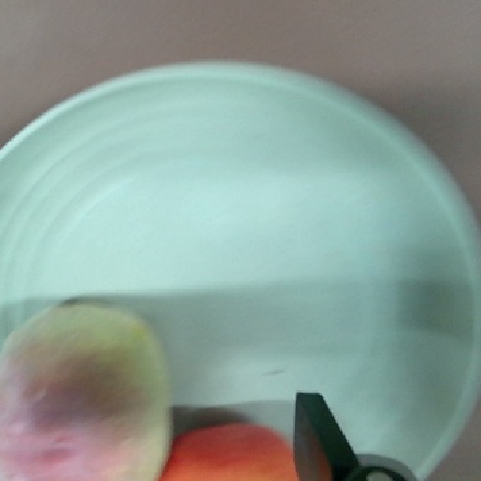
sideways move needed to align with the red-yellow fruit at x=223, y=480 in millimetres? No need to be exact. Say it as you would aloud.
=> right twenty-eight millimetres
